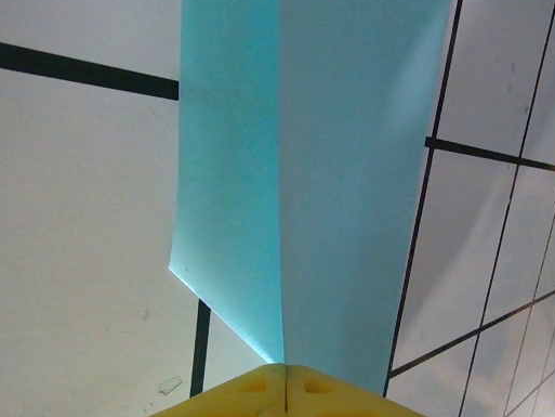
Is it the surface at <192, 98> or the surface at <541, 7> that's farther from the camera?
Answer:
the surface at <541, 7>
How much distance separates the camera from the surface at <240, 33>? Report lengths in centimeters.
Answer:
9 cm
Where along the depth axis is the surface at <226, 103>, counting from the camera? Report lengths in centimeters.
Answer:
9 cm
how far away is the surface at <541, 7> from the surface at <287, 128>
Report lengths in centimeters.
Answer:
18 cm
